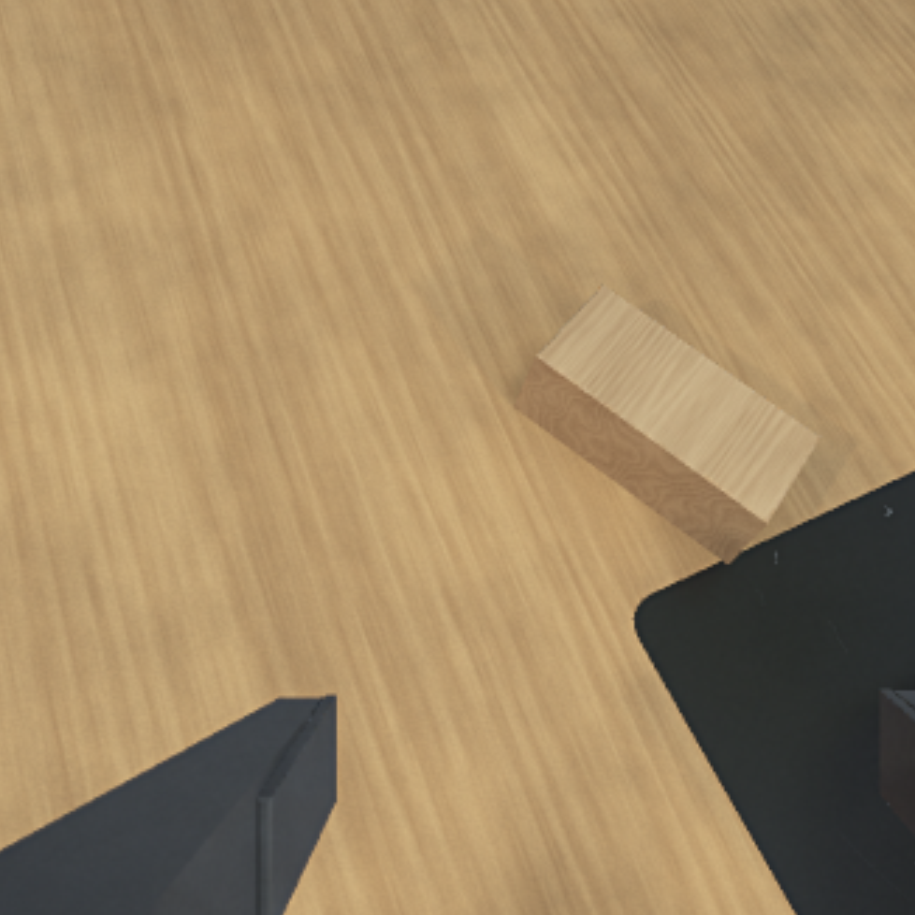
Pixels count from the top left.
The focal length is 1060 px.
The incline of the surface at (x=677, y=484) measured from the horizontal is 90°.
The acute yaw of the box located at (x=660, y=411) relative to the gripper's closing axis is 35°.
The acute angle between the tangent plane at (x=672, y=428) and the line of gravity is 89°.
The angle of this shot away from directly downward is 31°.
